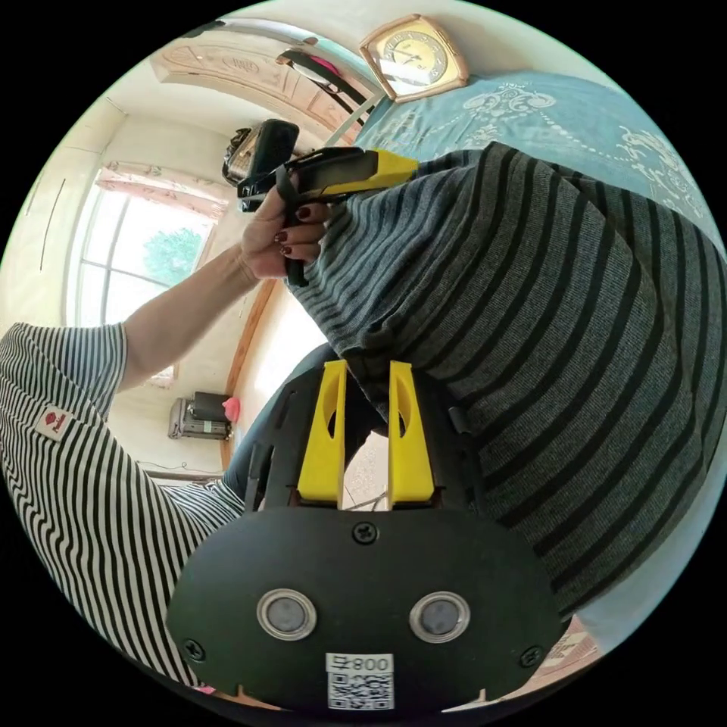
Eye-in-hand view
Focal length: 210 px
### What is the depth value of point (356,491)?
Approximately 105.8 centimeters

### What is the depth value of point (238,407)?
Approximately 297.4 centimeters

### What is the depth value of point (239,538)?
Approximately 3.9 centimeters

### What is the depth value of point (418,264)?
Approximately 24.3 centimeters

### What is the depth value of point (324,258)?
Approximately 38.5 centimeters

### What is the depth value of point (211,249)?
Approximately 208.9 centimeters

